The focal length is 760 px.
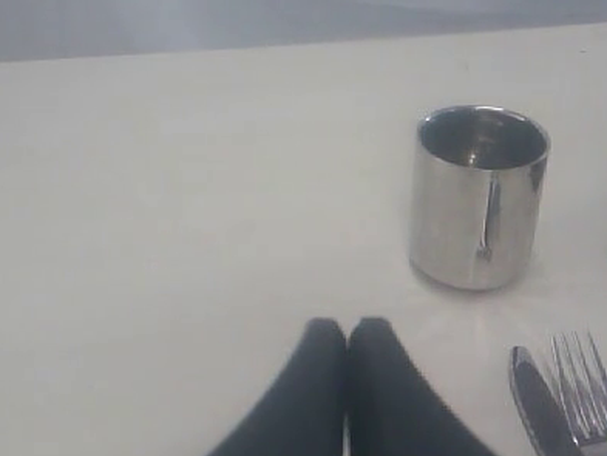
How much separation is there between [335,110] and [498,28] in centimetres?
51.1

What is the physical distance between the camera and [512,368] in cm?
34.9

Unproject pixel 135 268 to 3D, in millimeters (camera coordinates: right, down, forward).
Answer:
(-91, 21, 423)

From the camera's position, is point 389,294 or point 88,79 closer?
point 389,294

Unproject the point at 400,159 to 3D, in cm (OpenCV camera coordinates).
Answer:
(6.6, -4.6, 50.9)

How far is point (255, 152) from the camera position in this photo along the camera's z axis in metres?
0.522

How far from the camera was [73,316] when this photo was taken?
1.290ft

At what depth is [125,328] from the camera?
384 mm

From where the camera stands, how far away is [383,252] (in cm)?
42.6

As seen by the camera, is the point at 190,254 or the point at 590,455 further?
the point at 190,254

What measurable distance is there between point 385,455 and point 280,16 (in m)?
0.916

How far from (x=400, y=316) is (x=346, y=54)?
338mm

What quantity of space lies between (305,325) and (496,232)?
0.344 feet

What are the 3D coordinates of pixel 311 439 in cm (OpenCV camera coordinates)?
(0.1, 2.2, 8.0)

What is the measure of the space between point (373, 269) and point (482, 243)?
0.069 m

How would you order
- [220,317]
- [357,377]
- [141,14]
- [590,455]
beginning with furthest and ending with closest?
[141,14] → [220,317] → [590,455] → [357,377]

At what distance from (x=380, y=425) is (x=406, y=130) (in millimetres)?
473

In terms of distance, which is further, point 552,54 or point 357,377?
point 552,54

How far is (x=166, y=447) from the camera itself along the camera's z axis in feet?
1.069

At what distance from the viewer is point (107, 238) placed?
446 mm

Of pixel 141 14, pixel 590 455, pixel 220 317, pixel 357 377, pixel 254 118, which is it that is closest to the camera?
pixel 357 377

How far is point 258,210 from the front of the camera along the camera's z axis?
0.464 m

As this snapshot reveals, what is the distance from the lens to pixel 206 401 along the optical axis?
345 mm
